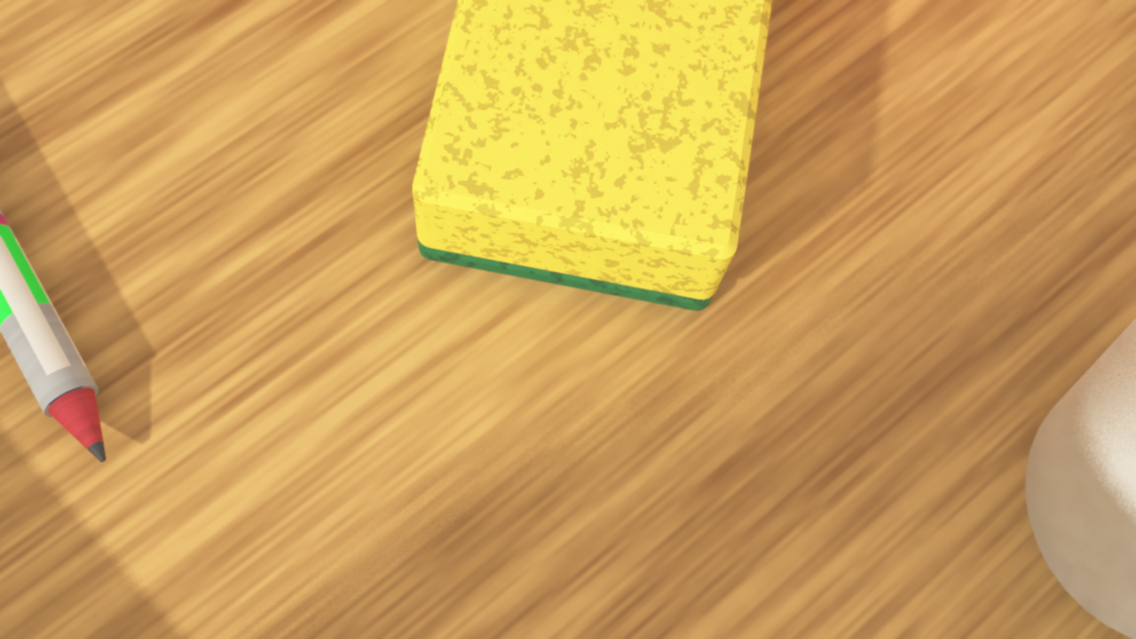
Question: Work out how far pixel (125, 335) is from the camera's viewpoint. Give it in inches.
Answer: 10.3

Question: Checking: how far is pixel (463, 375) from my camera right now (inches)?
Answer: 10.4

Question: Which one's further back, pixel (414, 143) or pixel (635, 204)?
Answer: pixel (414, 143)

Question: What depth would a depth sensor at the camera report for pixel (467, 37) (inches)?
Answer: 10.0

